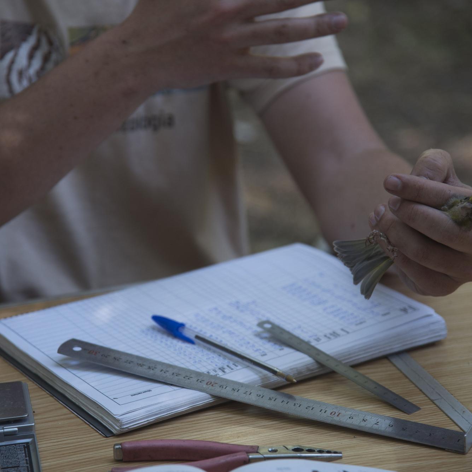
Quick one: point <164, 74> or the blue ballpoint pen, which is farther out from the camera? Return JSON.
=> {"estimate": "point <164, 74>"}
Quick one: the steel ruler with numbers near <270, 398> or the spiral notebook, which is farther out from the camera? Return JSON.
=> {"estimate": "spiral notebook"}
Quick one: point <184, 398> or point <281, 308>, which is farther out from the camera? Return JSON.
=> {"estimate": "point <281, 308>"}
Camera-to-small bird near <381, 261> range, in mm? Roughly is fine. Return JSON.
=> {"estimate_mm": 658}
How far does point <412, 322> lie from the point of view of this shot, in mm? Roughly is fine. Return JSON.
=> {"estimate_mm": 692}
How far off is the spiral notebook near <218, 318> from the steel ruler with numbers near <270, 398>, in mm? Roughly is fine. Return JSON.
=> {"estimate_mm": 112}
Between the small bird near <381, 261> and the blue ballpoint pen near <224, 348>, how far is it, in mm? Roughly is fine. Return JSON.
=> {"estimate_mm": 120}
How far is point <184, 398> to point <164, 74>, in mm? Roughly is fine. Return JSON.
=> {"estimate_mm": 269}
